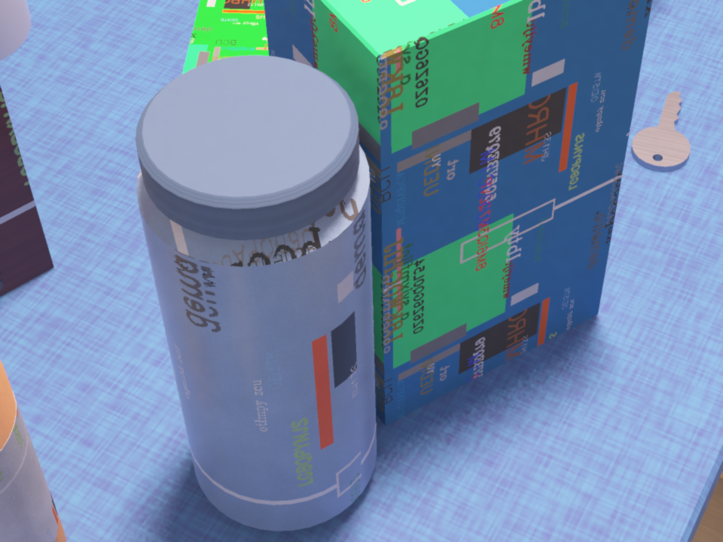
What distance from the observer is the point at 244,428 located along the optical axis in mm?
385

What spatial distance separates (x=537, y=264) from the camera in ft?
1.452

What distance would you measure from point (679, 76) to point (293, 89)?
0.916 feet

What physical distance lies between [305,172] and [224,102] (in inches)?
1.32

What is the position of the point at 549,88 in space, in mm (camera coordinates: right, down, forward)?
(54, -52, 383)

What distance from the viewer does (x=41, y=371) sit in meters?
0.478

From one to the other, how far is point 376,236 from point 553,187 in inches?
2.51

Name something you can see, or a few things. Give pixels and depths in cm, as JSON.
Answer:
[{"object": "key", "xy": [663, 141], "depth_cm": 54.3}]

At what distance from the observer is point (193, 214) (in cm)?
32.4

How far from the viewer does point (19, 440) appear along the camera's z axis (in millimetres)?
377

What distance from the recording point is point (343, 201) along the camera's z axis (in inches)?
13.37

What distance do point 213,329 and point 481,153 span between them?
3.71 inches

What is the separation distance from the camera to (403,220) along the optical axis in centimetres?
38.7

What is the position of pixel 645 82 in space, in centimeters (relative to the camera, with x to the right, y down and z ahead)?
(12.1, -8.0, 57.2)

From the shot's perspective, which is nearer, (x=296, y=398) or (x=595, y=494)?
(x=296, y=398)

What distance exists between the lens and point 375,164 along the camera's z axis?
368mm

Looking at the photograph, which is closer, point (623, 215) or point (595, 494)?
point (595, 494)

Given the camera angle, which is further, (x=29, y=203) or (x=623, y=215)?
(x=623, y=215)
